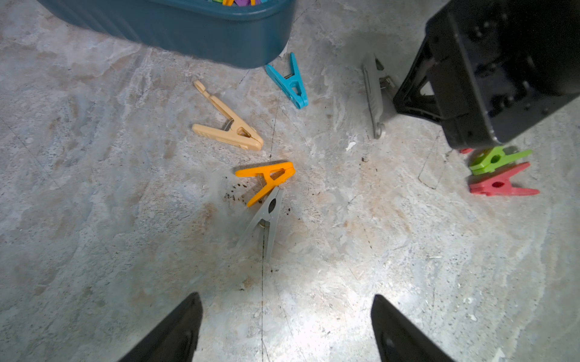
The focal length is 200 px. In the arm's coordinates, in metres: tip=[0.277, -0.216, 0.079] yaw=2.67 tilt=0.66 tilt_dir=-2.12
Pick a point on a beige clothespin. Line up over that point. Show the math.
Beige clothespin: pixel (238, 134)
Spot straight below the gripper: (281, 268)
Offset right in the image: about -0.036 m
Offset up in the image: about 0.099 m
Image right, in the arm's axes = (cos(yaw), sin(yaw)) = (cos(2.67), sin(2.67)) = (-0.891, 0.454)
Image up, in the arm's axes = (-sin(yaw), cos(yaw)) = (-0.454, -0.891)
Move = offset right * image right + offset up * image up = -0.036 * (-0.891, 0.454) + 0.099 * (-0.454, -0.891) = (-0.013, -0.105) m
Target = tip + move = (0.277, -0.216) + (-0.013, -0.105) = (0.264, -0.321) m
Length of the move = sqrt((-0.013)^2 + (-0.105)^2) = 0.106 m
Already lined up (within 0.02 m)? 0.106 >= 0.02, so no
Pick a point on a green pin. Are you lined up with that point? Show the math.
Green pin: pixel (494, 157)
Spot straight below the gripper: (281, 268)
Offset right in the image: about 0.192 m
Offset up in the image: about 0.088 m
Image right, in the arm's axes = (cos(yaw), sin(yaw)) = (cos(2.67), sin(2.67)) = (-0.891, 0.454)
Image up, in the arm's axes = (-sin(yaw), cos(yaw)) = (-0.454, -0.891)
Move = offset right * image right + offset up * image up = 0.192 * (-0.891, 0.454) + 0.088 * (-0.454, -0.891) = (-0.211, 0.009) m
Target = tip + move = (0.277, -0.216) + (-0.211, 0.009) = (0.066, -0.207) m
Length of the move = sqrt((-0.211)^2 + 0.009^2) = 0.211 m
Lined up (within 0.02 m)? 0.211 >= 0.02, so no
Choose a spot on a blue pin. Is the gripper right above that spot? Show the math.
Blue pin: pixel (288, 83)
Spot straight below the gripper: (281, 268)
Offset right in the image: about 0.006 m
Offset up in the image: about 0.148 m
Image right, in the arm's axes = (cos(yaw), sin(yaw)) = (cos(2.67), sin(2.67)) = (-0.891, 0.454)
Image up, in the arm's axes = (-sin(yaw), cos(yaw)) = (-0.454, -0.891)
Move = offset right * image right + offset up * image up = 0.006 * (-0.891, 0.454) + 0.148 * (-0.454, -0.891) = (-0.073, -0.129) m
Target = tip + move = (0.277, -0.216) + (-0.073, -0.129) = (0.204, -0.345) m
Length of the move = sqrt((-0.073)^2 + (-0.129)^2) = 0.148 m
Lined up (within 0.02 m)? 0.148 >= 0.02, so no
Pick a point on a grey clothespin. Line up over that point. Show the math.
Grey clothespin: pixel (269, 213)
Spot straight below the gripper: (281, 268)
Offset right in the image: about -0.011 m
Offset up in the image: about 0.041 m
Image right, in the arm's axes = (cos(yaw), sin(yaw)) = (cos(2.67), sin(2.67)) = (-0.891, 0.454)
Image up, in the arm's axes = (-sin(yaw), cos(yaw)) = (-0.454, -0.891)
Move = offset right * image right + offset up * image up = -0.011 * (-0.891, 0.454) + 0.041 * (-0.454, -0.891) = (-0.009, -0.042) m
Target = tip + move = (0.277, -0.216) + (-0.009, -0.042) = (0.268, -0.258) m
Length of the move = sqrt((-0.009)^2 + (-0.042)^2) = 0.043 m
Already lined up (within 0.02 m)? 0.043 >= 0.02, so no
